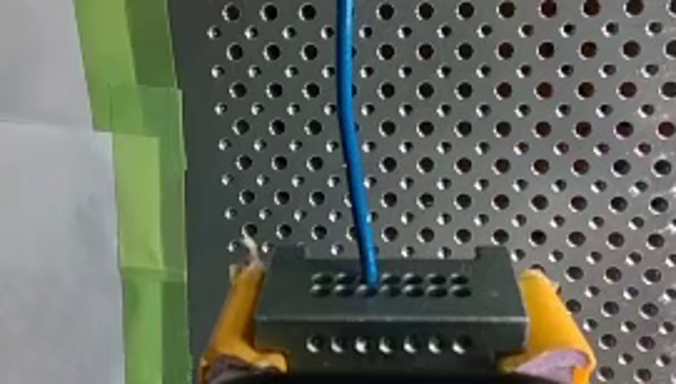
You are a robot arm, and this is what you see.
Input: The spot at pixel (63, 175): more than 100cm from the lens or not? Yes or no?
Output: No
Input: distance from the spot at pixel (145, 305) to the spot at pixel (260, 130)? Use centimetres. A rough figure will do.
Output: Approx. 13cm
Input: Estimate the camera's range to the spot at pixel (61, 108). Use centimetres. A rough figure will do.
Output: Approx. 43cm
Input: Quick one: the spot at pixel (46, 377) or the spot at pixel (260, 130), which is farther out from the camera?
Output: The spot at pixel (46, 377)
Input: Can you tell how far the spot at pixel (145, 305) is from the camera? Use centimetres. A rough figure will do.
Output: Approx. 46cm
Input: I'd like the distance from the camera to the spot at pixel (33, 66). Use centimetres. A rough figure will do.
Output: Approx. 42cm
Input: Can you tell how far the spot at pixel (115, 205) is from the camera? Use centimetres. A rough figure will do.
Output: Approx. 44cm
